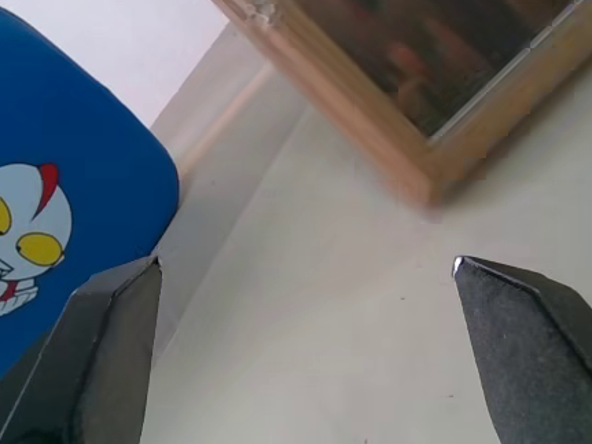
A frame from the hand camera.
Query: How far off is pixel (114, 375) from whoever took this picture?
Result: Looks like 71 mm.
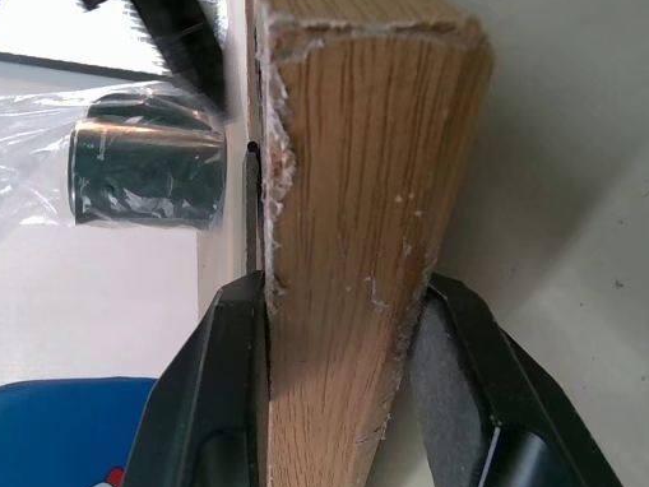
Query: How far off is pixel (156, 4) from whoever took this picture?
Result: Looks like 186 mm.
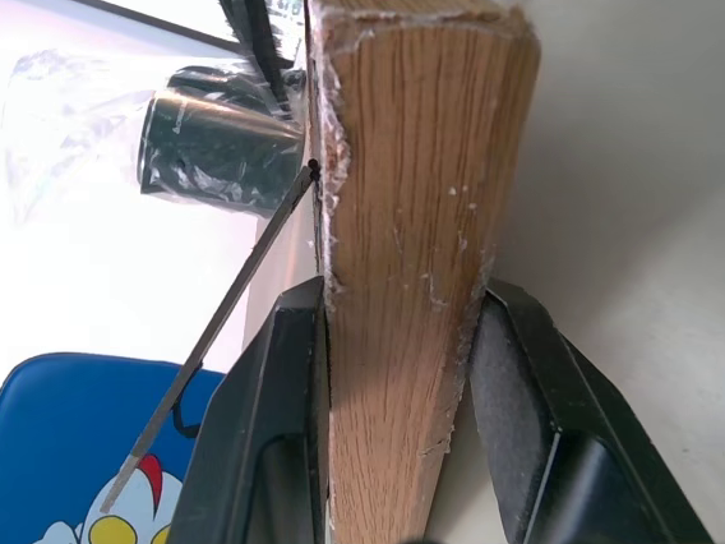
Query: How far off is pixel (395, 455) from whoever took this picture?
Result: Looks like 115 mm.
